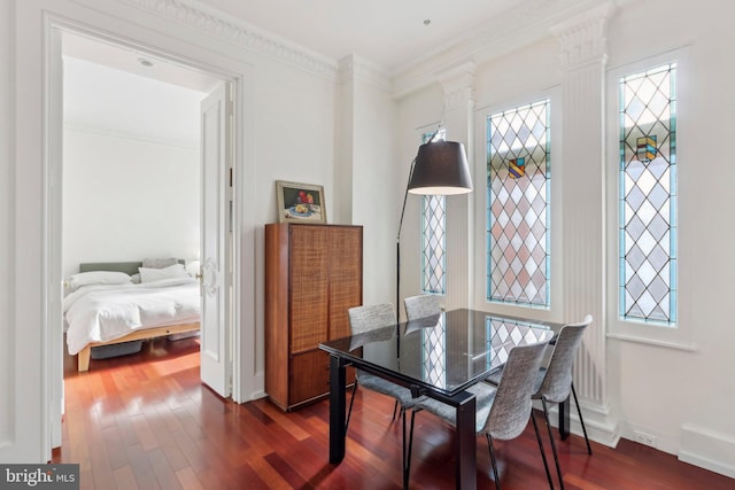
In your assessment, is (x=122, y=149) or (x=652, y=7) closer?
(x=652, y=7)

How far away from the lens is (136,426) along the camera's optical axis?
2473 millimetres

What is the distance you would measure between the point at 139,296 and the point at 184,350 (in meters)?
0.85

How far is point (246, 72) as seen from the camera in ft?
9.46

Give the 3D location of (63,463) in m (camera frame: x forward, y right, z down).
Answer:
(2.06, -1.80, 1.29)

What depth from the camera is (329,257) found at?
2.98 metres

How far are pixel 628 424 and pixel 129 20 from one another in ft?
13.9

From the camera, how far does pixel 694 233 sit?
2049mm

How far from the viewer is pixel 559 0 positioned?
96.4 inches

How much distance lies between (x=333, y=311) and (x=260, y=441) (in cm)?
109

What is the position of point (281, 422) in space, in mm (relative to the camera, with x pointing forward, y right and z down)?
(2545, -624, 1299)

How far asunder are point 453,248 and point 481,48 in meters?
1.72

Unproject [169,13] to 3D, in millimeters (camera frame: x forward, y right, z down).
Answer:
(2480, -1409, -1650)

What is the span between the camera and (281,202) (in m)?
3.08

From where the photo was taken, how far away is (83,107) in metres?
4.55

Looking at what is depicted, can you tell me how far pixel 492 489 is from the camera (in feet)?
6.01

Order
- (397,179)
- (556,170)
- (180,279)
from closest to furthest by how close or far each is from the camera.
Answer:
1. (556,170)
2. (397,179)
3. (180,279)

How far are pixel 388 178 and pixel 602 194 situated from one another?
6.59 ft

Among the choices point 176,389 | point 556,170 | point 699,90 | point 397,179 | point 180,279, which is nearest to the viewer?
point 699,90

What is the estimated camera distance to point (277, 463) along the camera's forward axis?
2.06 metres

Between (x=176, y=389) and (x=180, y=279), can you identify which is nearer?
(x=176, y=389)

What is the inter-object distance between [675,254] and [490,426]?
1.63 metres

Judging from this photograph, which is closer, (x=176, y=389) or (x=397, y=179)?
(x=176, y=389)
